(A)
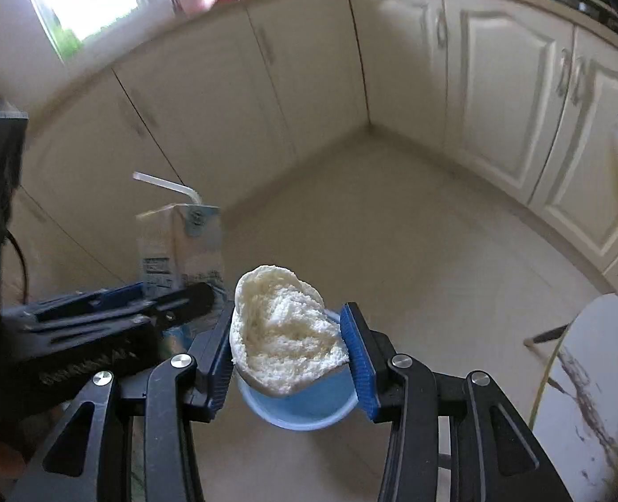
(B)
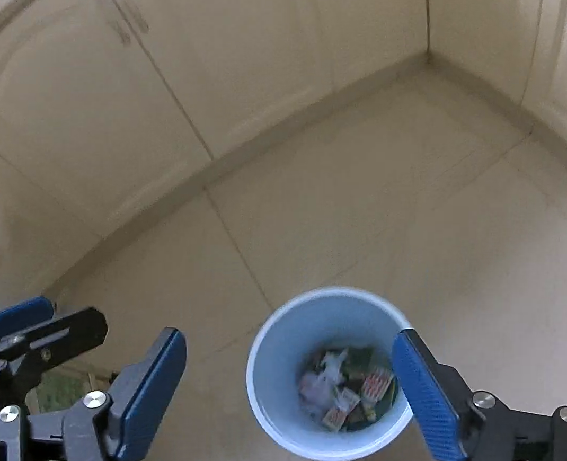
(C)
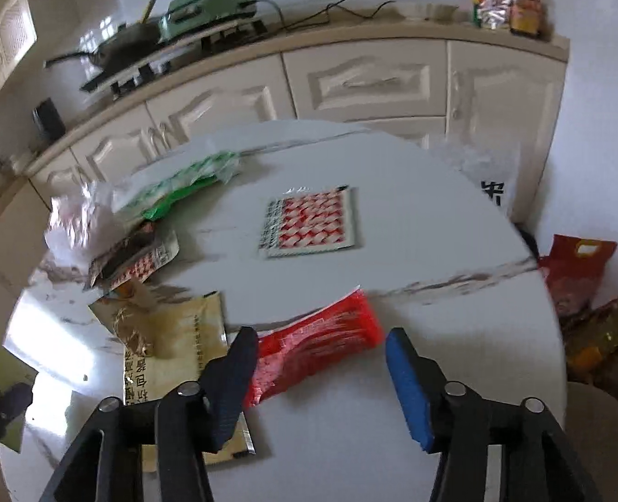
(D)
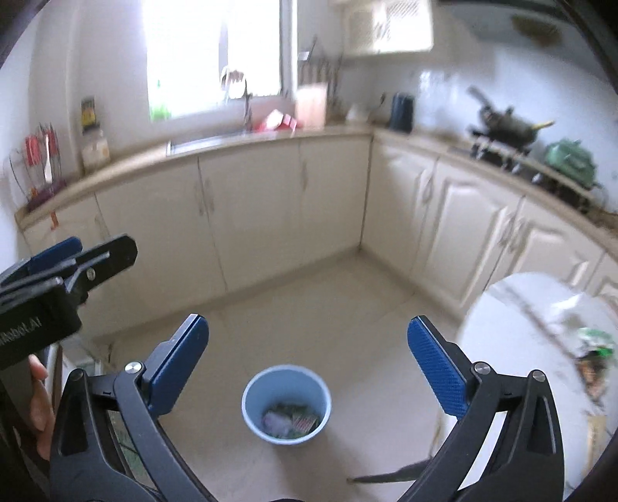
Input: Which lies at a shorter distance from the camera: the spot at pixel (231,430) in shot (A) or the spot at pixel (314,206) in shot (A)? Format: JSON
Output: {"estimate": "spot at pixel (231,430) in shot (A)"}
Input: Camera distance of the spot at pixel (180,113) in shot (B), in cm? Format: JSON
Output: {"estimate_cm": 80.6}
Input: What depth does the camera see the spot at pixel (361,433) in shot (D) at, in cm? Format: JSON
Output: {"estimate_cm": 67.0}
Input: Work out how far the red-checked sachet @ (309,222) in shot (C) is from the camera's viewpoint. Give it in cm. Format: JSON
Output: {"estimate_cm": 21.6}
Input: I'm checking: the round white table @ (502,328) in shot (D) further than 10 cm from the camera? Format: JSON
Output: {"estimate": true}
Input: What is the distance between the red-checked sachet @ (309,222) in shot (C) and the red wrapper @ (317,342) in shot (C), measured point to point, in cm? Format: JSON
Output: {"estimate_cm": 10.6}
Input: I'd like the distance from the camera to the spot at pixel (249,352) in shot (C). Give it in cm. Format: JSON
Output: {"estimate_cm": 10.3}
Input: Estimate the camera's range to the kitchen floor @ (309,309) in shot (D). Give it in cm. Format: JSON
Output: {"estimate_cm": 122.1}
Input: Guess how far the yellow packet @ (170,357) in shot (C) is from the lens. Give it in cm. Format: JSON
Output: {"estimate_cm": 15.5}
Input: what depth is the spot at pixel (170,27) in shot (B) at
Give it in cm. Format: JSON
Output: {"estimate_cm": 62.8}
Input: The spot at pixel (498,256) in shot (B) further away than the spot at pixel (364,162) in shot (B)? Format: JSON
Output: {"estimate": false}
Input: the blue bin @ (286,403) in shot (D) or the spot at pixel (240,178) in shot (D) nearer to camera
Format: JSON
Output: {"estimate": "blue bin @ (286,403) in shot (D)"}
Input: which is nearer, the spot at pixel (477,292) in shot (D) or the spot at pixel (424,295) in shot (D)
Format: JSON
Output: {"estimate": "spot at pixel (477,292) in shot (D)"}
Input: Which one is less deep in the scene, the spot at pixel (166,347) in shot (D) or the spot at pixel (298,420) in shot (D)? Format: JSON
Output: {"estimate": "spot at pixel (166,347) in shot (D)"}
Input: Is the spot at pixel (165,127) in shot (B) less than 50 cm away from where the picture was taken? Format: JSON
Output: {"estimate": false}
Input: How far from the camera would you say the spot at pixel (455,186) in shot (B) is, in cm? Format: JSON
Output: {"estimate_cm": 75.4}
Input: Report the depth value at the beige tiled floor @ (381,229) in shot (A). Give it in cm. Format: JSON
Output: {"estimate_cm": 96.4}
